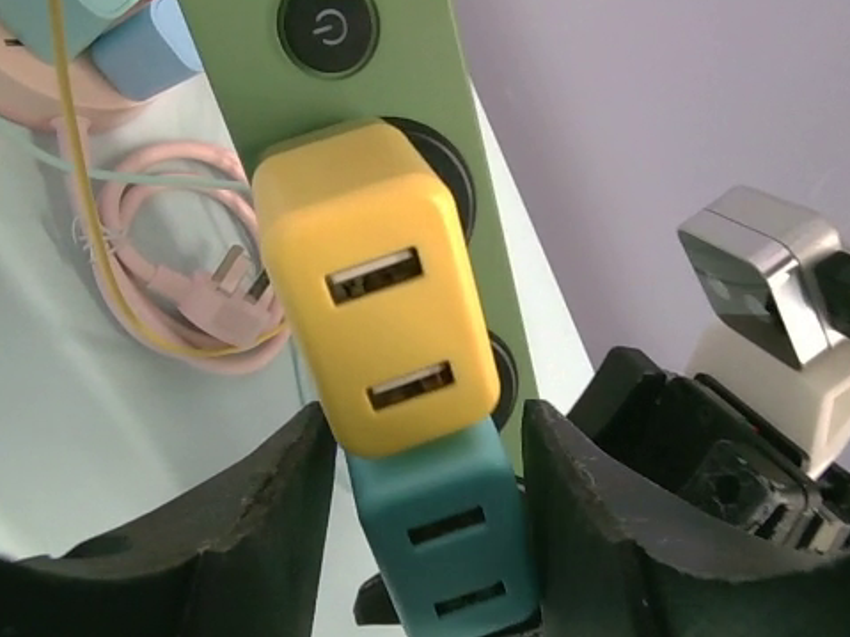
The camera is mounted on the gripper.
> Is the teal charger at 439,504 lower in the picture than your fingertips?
Yes.
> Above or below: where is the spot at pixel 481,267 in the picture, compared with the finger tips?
Above.
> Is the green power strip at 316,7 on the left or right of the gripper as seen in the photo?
left
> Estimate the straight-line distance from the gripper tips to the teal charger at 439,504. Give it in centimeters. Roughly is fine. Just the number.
5
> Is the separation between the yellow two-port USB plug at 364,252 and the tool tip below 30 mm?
No.
